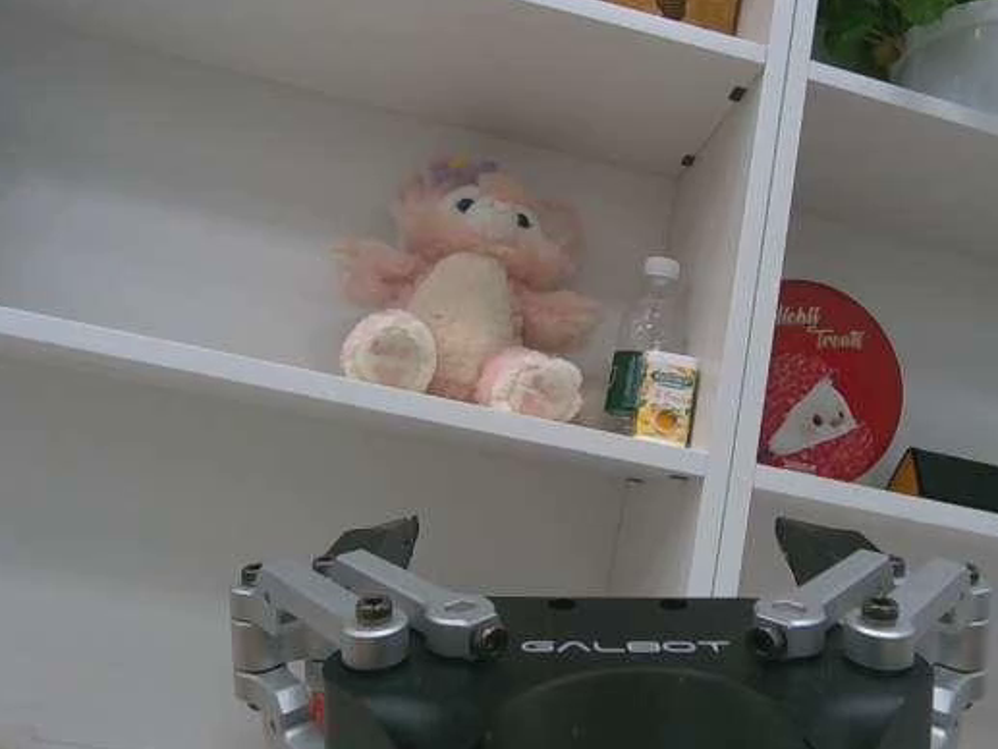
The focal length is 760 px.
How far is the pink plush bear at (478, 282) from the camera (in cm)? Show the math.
Real size: about 23.5 cm
Opposite edges: (341, 256), (595, 305)
Size in the image = sqrt((595 - 341)^2 + (305 - 256)^2) = 259 px
Distance = focal length * real size / size in the image = 760 * 23.5 / 259 = 69.0 cm
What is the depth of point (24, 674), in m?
0.68
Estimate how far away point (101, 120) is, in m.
0.77
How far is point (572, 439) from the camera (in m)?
0.55
